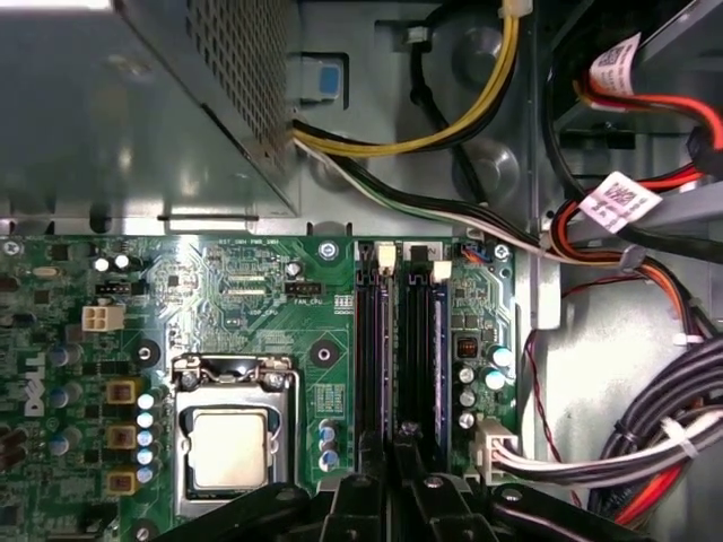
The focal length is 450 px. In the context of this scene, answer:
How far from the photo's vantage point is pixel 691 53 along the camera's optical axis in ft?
0.419

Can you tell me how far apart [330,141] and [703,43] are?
0.117m

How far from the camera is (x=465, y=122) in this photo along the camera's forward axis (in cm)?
14.5

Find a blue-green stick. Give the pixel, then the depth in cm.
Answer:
[440, 339], 17.1 cm

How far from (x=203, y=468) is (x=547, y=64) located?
0.226 m

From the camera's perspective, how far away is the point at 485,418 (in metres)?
0.179

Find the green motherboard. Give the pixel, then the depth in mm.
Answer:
(259, 306), 188 mm

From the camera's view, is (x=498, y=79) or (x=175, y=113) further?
(x=498, y=79)

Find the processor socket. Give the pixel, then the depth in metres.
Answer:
[228,434], 0.181 metres

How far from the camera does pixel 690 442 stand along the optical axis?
0.130 metres

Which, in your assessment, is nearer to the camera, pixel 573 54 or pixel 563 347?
pixel 573 54

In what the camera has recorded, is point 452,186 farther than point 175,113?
Yes

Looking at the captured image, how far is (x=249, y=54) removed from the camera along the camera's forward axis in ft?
0.345

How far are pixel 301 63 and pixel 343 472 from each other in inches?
6.95

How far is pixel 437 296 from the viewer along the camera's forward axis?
0.172 metres

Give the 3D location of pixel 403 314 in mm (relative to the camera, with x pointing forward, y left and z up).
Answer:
(181, -18, -15)

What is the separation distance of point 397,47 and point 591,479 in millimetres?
187

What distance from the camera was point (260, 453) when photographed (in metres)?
0.181

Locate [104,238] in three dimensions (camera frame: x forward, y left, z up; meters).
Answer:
(0.187, 0.108, 0.016)

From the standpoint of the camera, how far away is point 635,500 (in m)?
0.137
